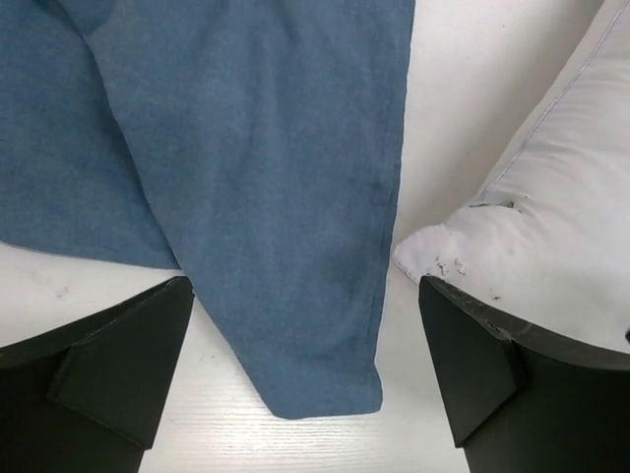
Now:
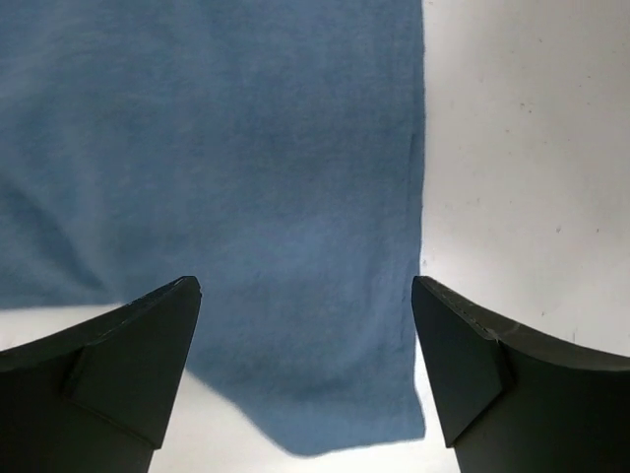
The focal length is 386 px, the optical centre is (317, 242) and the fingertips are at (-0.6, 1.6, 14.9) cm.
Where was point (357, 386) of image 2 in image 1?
[337, 361]
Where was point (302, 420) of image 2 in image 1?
[298, 377]
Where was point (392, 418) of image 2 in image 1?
[360, 387]
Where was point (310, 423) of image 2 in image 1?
[303, 381]
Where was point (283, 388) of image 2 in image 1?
[287, 351]
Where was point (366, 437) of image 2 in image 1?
[338, 404]
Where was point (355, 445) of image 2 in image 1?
[330, 410]
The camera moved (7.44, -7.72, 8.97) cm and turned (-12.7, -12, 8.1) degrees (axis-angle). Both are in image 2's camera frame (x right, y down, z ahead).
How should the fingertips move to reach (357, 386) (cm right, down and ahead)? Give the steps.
Match in image 1: (337, 361)
Lens distortion: small
Corrected for the turn = (337, 361) rotated by (12.7, 12, -8.1) degrees = (428, 265)
Parallax in y = 265 - 386 = -121 px
Pixels from centre = 265 - 242 = 23 px
Depth = (focal length * move down - pixels from centre * move ahead) / parallax = (386 * (-7.72) - 23 * 8.97) / (-121) = (-2979.92 - 206.31) / (-121) = -3186.23 / (-121) = 26.3 cm
Right of the camera = (x - centre x) * depth / focal length = (357 - 317) * 26.3 / 386 = 2.7 cm
Down from the camera = (y - centre y) * depth / focal length = (386 - 242) * 26.3 / 386 = 9.8 cm
Offset = (right, down, depth) - fingertips = (2.7, 9.8, 26.3) - (-0.6, 1.6, 14.9) = (3.3, 8.2, 11.4) cm
Between the fingers? no
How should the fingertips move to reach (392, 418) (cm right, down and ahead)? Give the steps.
Match in image 1: (360, 387)
Lens distortion: small
Corrected for the turn = (360, 387) rotated by (12.7, 12, -8.1) degrees = (455, 287)
Parallax in y = 287 - 418 = -131 px
Pixels from centre = 287 - 242 = 45 px
Depth = (focal length * move down - pixels from centre * move ahead) / parallax = (386 * (-7.72) - 45 * 8.97) / (-131) = (-2979.92 - 403.65) / (-131) = -3383.57 / (-131) = 25.8 cm
Right of the camera = (x - centre x) * depth / focal length = (392 - 317) * 25.8 / 386 = 5.0 cm
Down from the camera = (y - centre y) * depth / focal length = (418 - 242) * 25.8 / 386 = 11.8 cm
Offset = (right, down, depth) - fingertips = (5.0, 11.8, 25.8) - (-0.6, 1.6, 14.9) = (5.6, 10.2, 10.9) cm
Between the fingers? no
